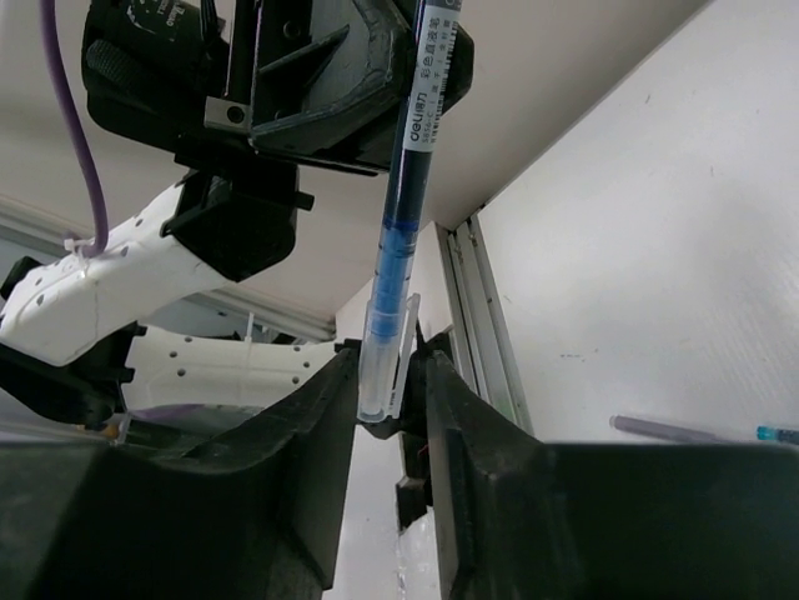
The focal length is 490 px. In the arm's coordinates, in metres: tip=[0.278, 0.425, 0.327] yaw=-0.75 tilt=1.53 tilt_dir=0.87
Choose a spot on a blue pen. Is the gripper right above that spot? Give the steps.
Blue pen: at (395, 218)
Where the gripper would land: (391, 359)
Offset right in the picture ≈ 0.034 m
Offset up in the picture ≈ 0.016 m
Picture right, in the arm's axes = (cos(yaw), sin(yaw)) = (cos(-0.75), sin(-0.75)) = (0.732, -0.682)
Picture up, in the arm's axes = (-sin(yaw), cos(yaw)) = (0.682, 0.732)
Move = offset right * picture right + offset up * picture up = 0.034 * (0.732, -0.682) + 0.016 * (0.682, 0.732) = (0.036, -0.011) m
New position = tip + move = (0.278, 0.425) + (0.036, -0.011) = (0.314, 0.414) m
Distance to move = sqrt(0.036^2 + (-0.011)^2) = 0.038 m
Lined up (within 0.02 m)? 0.038 >= 0.02, so no
